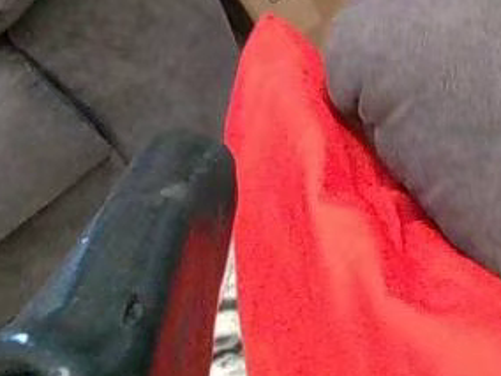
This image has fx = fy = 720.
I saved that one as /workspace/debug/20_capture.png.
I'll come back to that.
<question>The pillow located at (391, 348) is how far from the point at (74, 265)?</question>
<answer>0.208 m</answer>
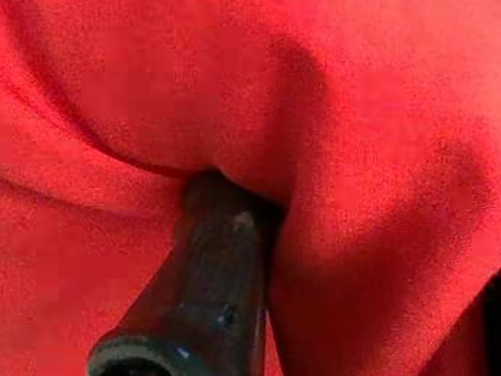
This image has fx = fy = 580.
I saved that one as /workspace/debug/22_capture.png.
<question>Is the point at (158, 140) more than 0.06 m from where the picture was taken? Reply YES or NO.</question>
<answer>YES</answer>
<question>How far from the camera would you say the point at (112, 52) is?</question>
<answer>0.079 m</answer>
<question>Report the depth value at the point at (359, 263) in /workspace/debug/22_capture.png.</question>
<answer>0.066 m</answer>
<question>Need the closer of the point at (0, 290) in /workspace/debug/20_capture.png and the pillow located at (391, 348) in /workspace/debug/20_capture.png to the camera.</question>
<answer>The pillow located at (391, 348) in /workspace/debug/20_capture.png</answer>
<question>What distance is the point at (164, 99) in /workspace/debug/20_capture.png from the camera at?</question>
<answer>0.903 m</answer>
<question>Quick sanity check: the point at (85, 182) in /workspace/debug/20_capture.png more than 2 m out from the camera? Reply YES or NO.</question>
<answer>NO</answer>
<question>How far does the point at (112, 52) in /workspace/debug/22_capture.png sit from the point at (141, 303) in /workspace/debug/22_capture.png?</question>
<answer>0.035 m</answer>
